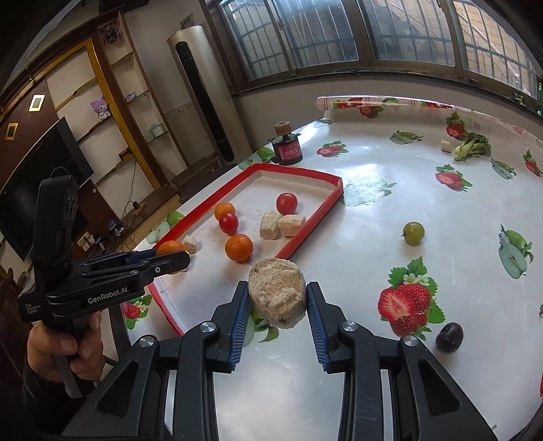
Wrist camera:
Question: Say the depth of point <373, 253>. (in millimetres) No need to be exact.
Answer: 223 mm

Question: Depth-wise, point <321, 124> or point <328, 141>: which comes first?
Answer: point <328, 141>

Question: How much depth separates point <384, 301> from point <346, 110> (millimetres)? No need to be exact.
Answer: 350 mm

